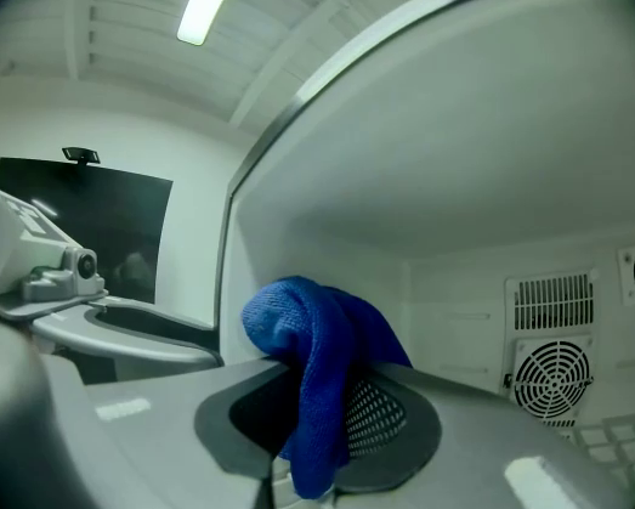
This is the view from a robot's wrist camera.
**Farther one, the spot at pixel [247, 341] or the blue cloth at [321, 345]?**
The spot at pixel [247, 341].

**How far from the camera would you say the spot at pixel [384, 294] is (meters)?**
0.192 meters.

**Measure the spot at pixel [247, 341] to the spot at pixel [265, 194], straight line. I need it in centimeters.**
8.6 centimeters.

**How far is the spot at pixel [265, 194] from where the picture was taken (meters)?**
0.091 meters.

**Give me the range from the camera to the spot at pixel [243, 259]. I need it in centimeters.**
10.3 centimeters.

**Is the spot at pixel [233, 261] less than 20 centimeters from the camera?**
Yep.

